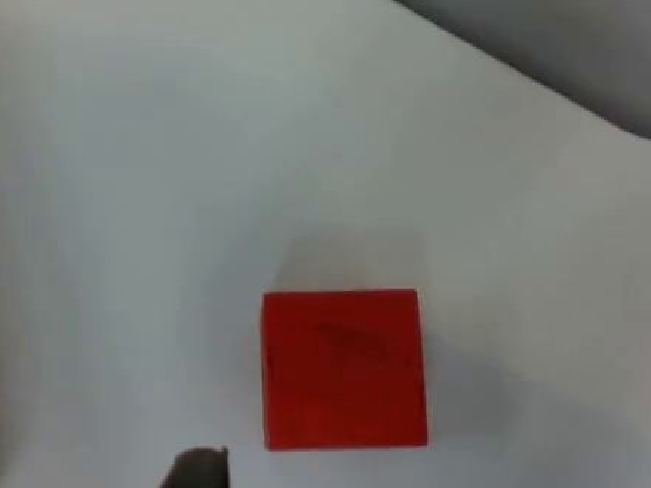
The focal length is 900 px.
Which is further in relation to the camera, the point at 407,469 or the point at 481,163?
the point at 481,163

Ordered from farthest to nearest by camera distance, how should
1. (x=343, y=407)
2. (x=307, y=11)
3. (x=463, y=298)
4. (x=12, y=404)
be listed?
(x=307, y=11) → (x=463, y=298) → (x=12, y=404) → (x=343, y=407)

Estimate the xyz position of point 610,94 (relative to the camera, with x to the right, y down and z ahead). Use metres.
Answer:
(0.119, -0.063, 0.392)

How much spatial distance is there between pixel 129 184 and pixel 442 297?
0.407 ft

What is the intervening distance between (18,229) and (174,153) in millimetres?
64

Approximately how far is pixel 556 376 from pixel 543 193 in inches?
2.72

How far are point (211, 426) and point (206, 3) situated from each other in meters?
0.165

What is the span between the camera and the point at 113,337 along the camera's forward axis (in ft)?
1.055

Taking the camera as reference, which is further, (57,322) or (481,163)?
(481,163)

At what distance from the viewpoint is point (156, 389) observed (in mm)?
318

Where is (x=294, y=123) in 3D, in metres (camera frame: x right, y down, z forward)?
(-0.012, -0.046, 0.348)

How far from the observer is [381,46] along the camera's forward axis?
1.179 ft

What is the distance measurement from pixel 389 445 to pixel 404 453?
1.98 inches

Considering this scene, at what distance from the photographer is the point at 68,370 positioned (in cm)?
31.7

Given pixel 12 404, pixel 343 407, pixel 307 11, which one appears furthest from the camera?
pixel 307 11

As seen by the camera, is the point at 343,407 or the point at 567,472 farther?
the point at 567,472

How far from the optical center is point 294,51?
35.6 cm

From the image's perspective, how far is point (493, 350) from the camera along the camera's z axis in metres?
0.333

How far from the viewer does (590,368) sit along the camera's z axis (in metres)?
0.335

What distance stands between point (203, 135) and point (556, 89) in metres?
0.157

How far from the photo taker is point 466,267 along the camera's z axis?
34.0cm

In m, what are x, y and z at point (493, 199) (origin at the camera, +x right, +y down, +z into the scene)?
(0.063, -0.017, 0.348)

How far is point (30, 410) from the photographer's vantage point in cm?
31.3
